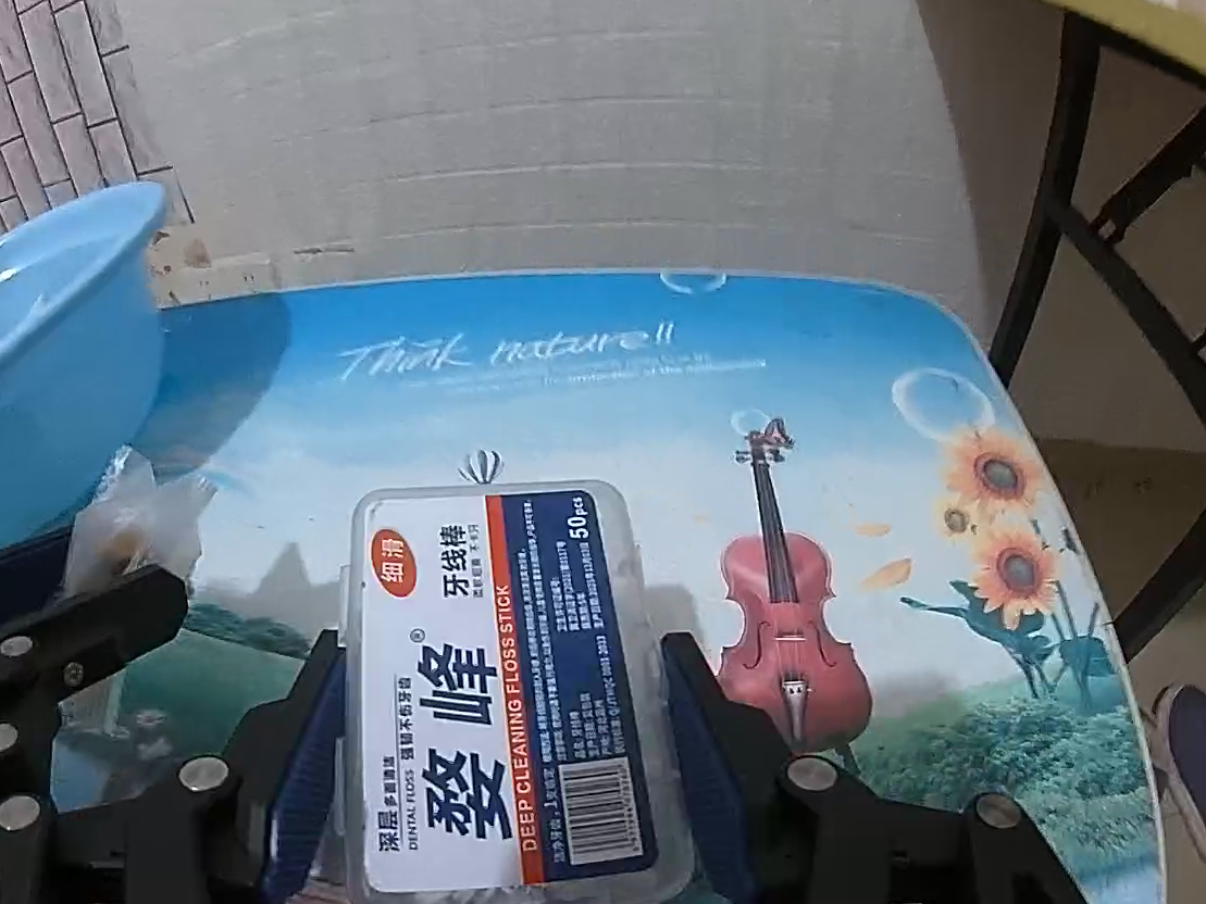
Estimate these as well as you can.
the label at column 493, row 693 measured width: 0.042 m
